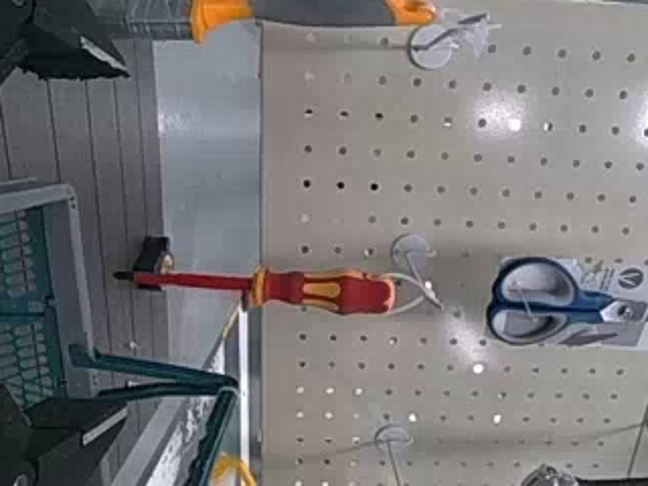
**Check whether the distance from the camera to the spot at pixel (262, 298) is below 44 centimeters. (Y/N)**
Y

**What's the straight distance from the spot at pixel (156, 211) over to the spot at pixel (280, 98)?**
0.594 meters

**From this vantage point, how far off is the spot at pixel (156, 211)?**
0.876 meters

